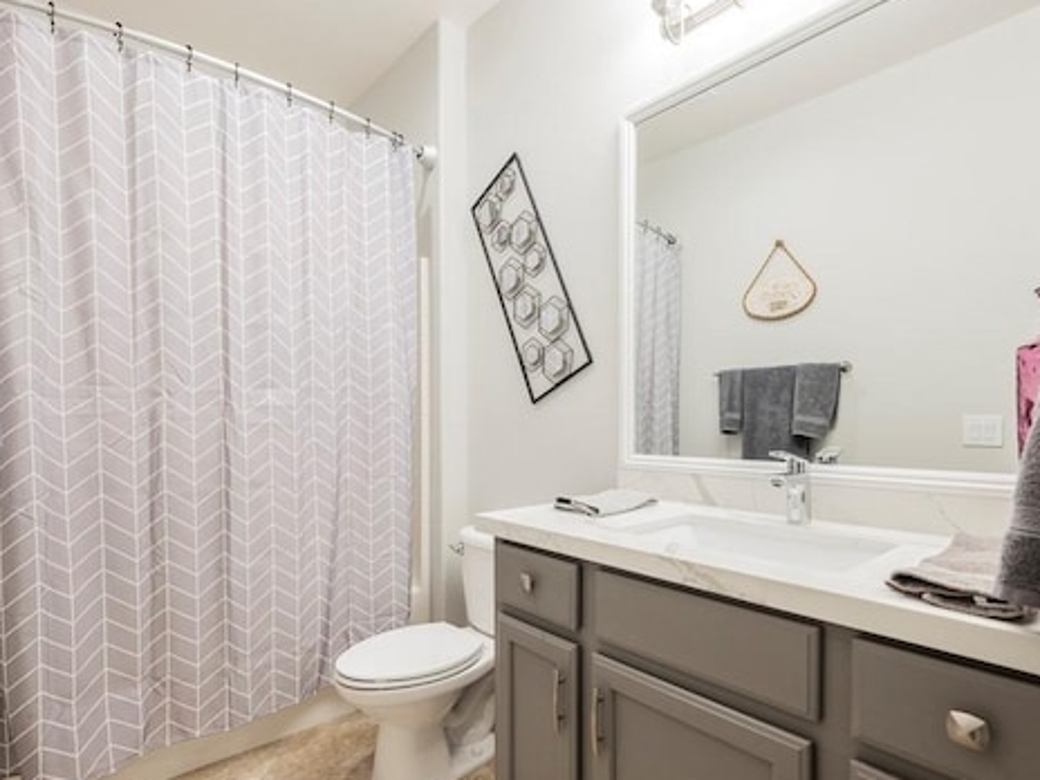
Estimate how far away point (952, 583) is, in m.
0.718
